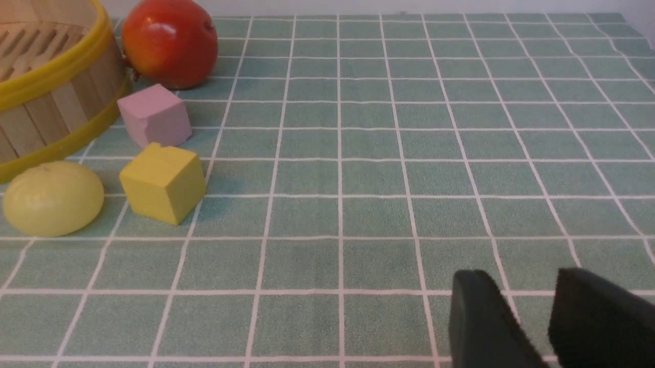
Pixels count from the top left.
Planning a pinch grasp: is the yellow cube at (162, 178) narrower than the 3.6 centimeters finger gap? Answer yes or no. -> No.
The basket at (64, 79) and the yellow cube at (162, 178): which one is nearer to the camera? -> Going with the yellow cube.
